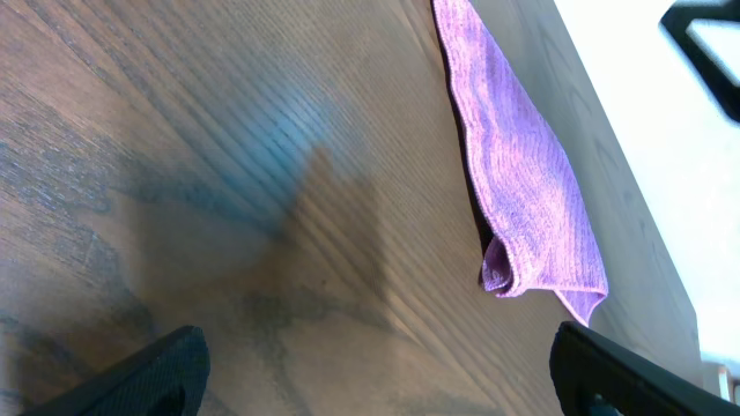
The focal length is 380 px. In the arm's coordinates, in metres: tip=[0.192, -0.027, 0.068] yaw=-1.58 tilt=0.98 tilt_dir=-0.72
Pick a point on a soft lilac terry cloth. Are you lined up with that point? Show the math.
Soft lilac terry cloth: pixel (544, 255)
Where the gripper would land if it went straight down: (230, 322)
Error right in the picture ≈ 0.255 m
Error up in the picture ≈ 0.044 m
Picture right, in the arm's axes = (cos(yaw), sin(yaw)) = (cos(-1.58), sin(-1.58)) = (-0.009, -1.000)
Picture up, in the arm's axes = (-sin(yaw), cos(yaw)) = (1.000, -0.009)
Move = error right × picture right + error up × picture up = 0.255 × (-0.009, -1.000) + 0.044 × (1.000, -0.009) = (0.042, -0.255) m
New position = tip + move = (0.192, -0.027) + (0.042, -0.255) = (0.234, -0.282) m
Length of the move = √(0.042² + (-0.255)²) = 0.258 m
Lined up (within 0.02 m)? 0.258 ≥ 0.02, so no
